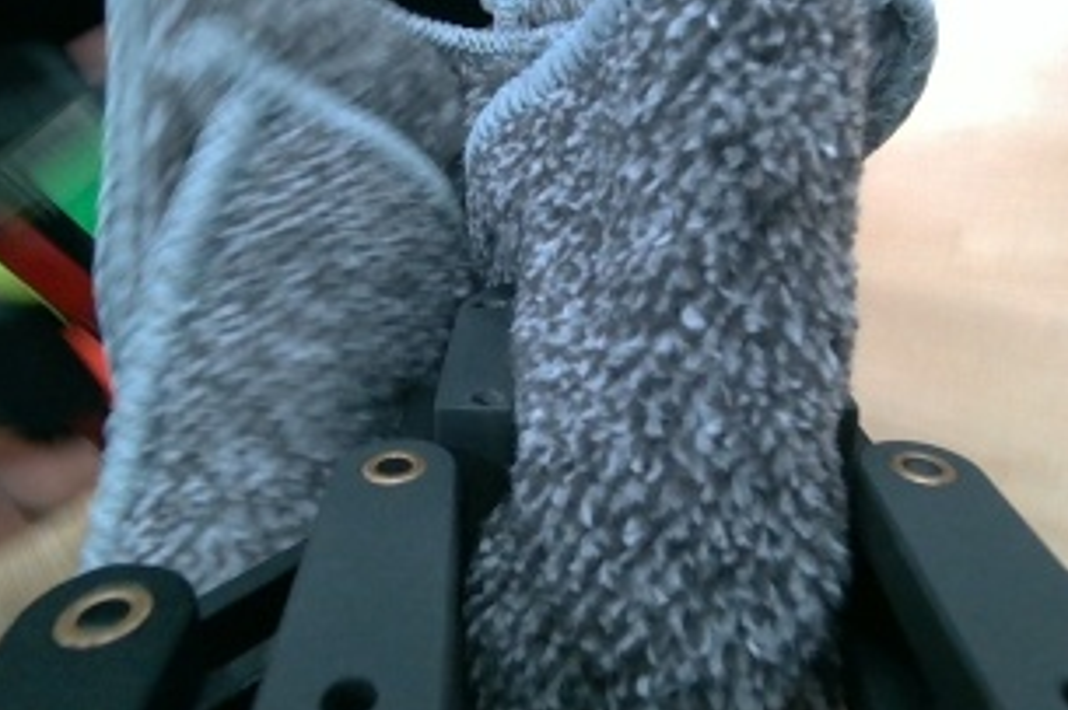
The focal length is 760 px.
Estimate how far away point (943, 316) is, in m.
0.258
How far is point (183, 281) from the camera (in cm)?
9.3
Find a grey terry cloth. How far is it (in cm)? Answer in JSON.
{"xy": [660, 571], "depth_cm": 6.5}
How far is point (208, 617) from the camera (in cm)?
6.3
